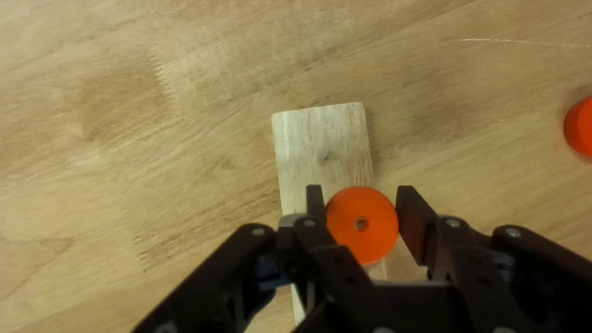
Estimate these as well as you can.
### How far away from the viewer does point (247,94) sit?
Its depth is about 0.208 m.

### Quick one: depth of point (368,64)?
Close to 0.207 m.

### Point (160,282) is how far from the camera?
Maybe 0.204 m.

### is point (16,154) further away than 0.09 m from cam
yes

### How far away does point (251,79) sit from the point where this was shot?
Point (251,79) sits about 0.208 m away.

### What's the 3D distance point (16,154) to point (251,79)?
I get 0.152 m.

